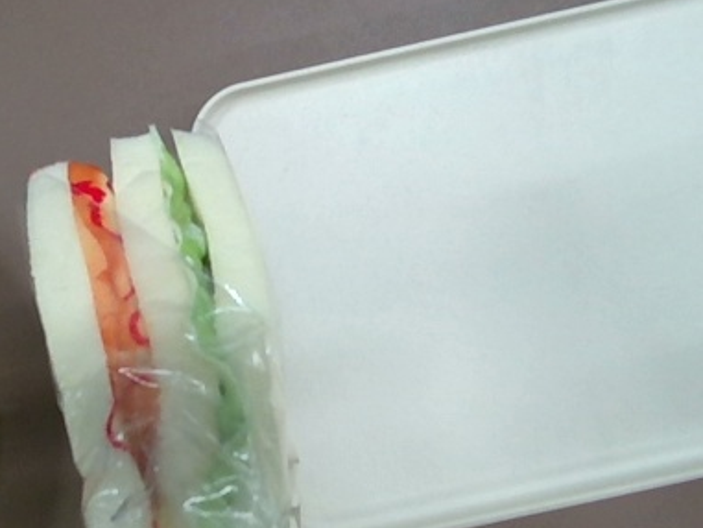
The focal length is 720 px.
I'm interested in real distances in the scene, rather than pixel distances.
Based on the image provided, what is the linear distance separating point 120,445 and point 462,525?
0.327 metres

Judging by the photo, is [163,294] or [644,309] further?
[644,309]

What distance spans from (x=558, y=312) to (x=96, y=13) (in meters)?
0.299

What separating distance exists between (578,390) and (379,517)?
13.4 cm

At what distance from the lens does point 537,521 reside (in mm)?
421

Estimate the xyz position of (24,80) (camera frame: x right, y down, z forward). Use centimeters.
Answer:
(-17.6, -9.9, 37.3)

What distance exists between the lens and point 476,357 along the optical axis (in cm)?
40.7

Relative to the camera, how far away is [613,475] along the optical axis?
16.52 inches

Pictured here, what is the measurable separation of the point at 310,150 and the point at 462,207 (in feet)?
0.289

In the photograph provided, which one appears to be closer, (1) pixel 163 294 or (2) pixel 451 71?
(1) pixel 163 294

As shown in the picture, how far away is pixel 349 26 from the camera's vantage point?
387 millimetres

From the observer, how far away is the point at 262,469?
135mm

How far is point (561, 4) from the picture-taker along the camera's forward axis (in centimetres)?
39.6

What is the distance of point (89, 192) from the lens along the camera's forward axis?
0.161m

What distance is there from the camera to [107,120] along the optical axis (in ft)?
1.243

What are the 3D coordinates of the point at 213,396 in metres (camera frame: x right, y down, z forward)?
(-0.027, 0.026, 0.137)

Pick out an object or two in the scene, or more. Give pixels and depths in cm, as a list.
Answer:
- wrapped wedge [166,388]: 13.4 cm

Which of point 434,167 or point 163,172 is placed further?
point 434,167
